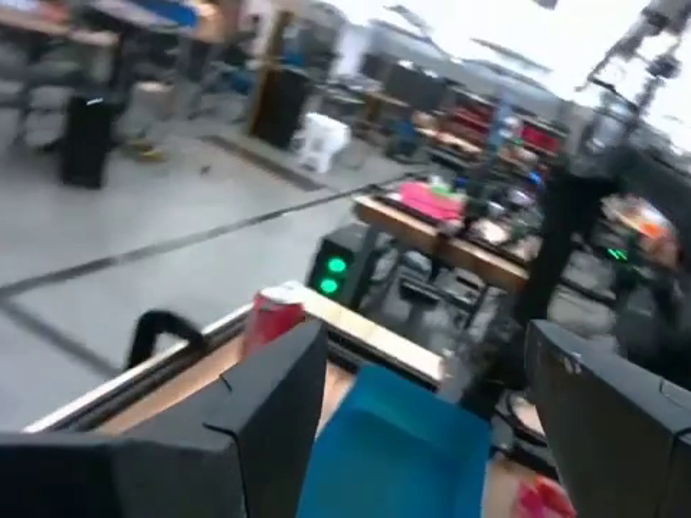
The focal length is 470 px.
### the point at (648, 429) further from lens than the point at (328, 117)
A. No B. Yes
A

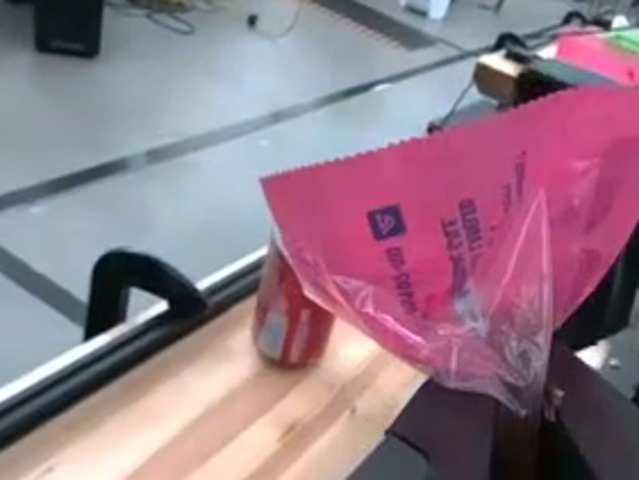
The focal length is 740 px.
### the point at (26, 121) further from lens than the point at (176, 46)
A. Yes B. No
B

